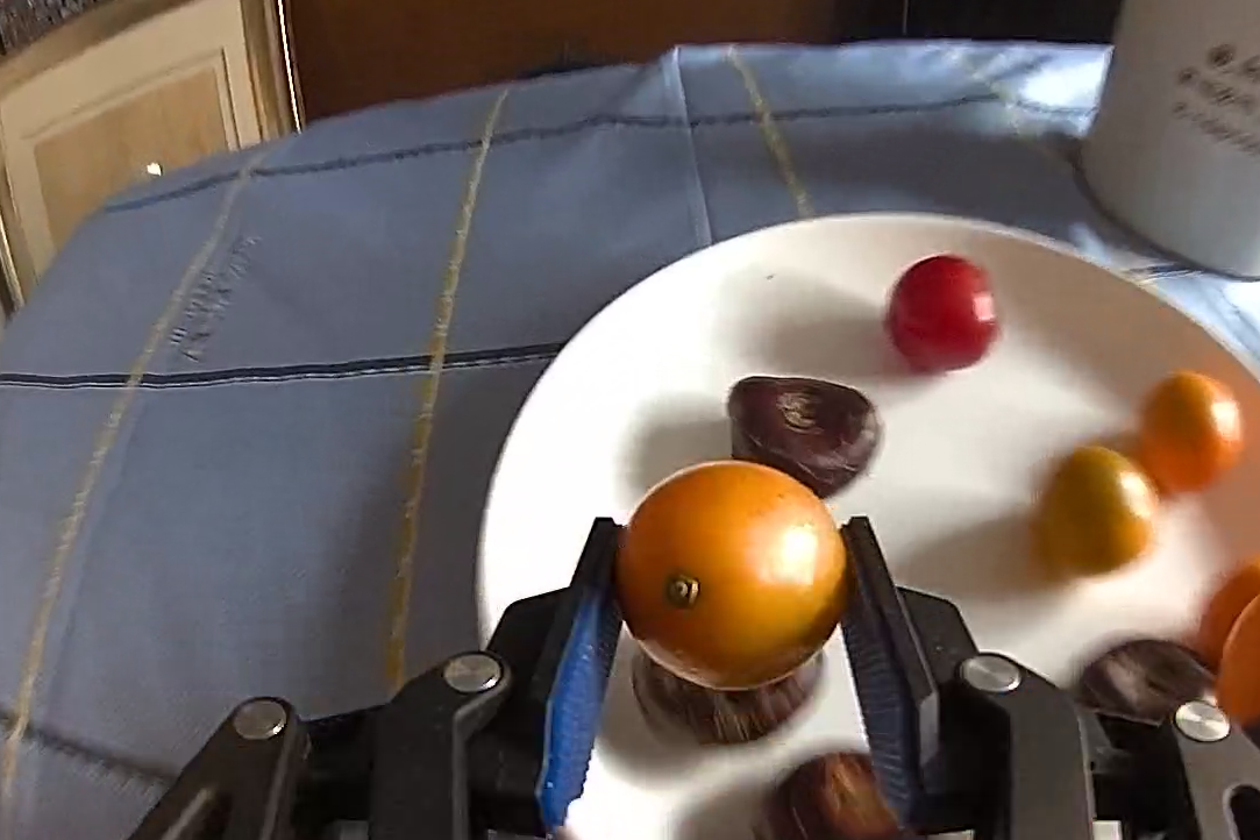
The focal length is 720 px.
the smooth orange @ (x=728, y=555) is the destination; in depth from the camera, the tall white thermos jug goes closer
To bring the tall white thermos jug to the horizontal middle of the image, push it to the left.
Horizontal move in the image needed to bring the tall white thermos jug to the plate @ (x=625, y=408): left.
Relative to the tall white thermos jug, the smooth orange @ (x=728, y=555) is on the left in the image.
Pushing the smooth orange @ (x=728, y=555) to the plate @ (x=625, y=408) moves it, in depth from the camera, farther
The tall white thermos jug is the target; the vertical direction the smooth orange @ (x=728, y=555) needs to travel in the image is up.
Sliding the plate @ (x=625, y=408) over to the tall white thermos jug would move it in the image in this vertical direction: up.
